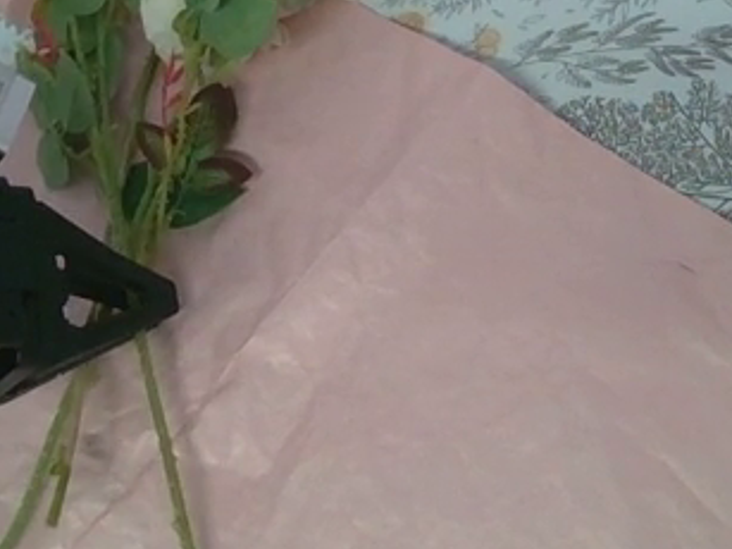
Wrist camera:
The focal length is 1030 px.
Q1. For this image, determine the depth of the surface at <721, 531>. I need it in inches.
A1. 13.2 in

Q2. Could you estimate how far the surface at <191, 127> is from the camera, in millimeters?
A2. 467 mm

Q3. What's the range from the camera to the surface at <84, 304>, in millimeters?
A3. 472 mm

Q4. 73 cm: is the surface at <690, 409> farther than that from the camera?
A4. No

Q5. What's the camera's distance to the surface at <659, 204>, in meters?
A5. 0.392 m

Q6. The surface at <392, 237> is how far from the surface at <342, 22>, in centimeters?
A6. 12.7 cm

